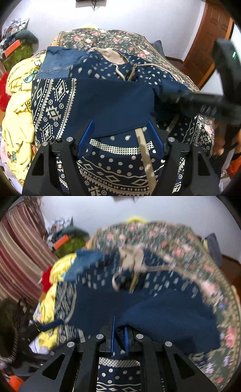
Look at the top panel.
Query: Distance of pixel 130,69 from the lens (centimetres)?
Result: 25 centimetres
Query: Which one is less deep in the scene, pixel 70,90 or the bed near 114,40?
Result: Pixel 70,90
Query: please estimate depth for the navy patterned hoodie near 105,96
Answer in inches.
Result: 8 inches
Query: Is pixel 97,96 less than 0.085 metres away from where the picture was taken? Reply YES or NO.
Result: NO
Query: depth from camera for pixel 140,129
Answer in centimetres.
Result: 18 centimetres
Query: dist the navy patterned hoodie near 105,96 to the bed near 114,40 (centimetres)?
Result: 49 centimetres
